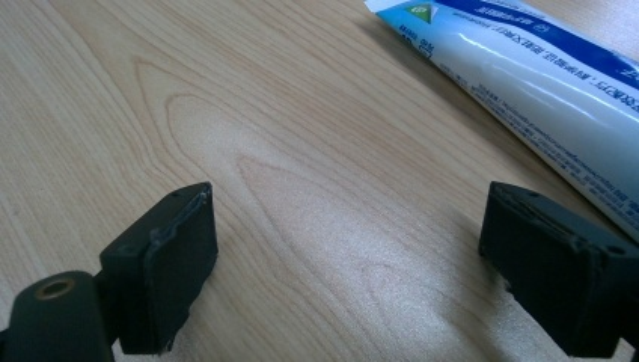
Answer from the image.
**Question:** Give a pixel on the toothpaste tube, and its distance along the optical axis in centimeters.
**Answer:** (528, 74), 10.5 cm

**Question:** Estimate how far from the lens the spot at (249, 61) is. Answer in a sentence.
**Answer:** The spot at (249, 61) sits about 14.2 cm away.

